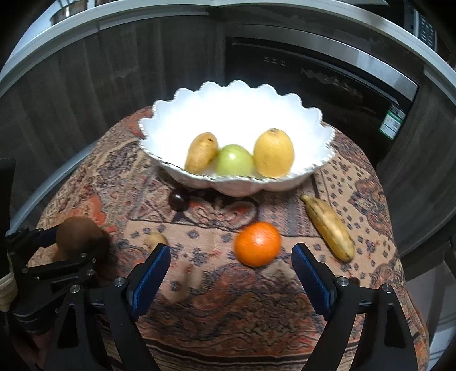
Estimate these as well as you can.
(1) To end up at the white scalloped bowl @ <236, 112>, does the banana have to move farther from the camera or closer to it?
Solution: Farther.
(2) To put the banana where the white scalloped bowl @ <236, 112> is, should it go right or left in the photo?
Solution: Left.
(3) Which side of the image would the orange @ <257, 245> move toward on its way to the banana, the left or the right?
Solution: Right.
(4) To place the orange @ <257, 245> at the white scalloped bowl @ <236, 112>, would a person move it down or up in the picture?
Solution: Up.
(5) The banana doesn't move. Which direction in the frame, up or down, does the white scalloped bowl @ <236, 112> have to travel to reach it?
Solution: Down.
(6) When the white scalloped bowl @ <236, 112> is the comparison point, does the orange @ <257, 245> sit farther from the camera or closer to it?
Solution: Closer.
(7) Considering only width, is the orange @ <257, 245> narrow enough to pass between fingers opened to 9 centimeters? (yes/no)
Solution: Yes.
